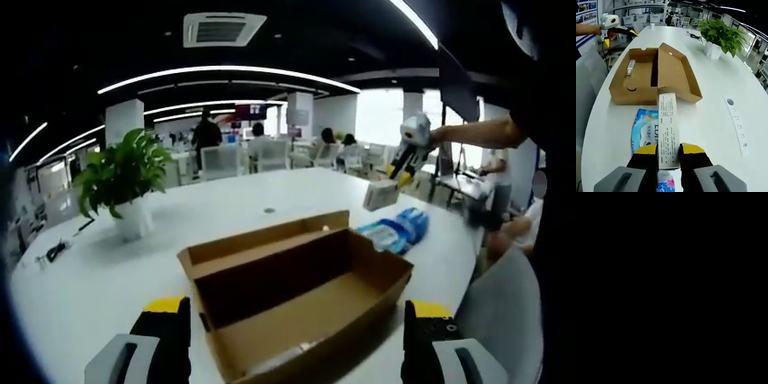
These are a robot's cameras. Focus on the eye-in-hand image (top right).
From the image, the width of the narrow printed carton at (668, 128) is estimated at 2.5 centimeters.
The distance between the lens and the narrow printed carton at (668, 128) is 12.2 centimeters.
